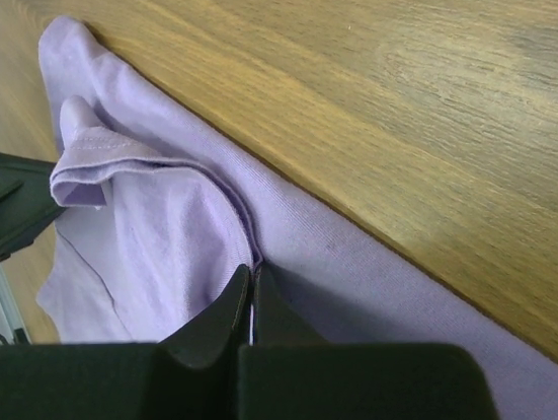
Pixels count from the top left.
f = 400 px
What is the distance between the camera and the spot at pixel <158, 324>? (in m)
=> approx. 0.210 m
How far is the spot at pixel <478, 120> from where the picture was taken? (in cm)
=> approx. 9.8 cm
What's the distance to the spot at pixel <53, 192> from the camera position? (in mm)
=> approx. 189 mm
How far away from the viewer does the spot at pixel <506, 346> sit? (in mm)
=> approx. 96 mm
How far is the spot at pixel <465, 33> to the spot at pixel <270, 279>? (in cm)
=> approx. 8.6 cm
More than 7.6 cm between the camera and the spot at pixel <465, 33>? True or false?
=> true
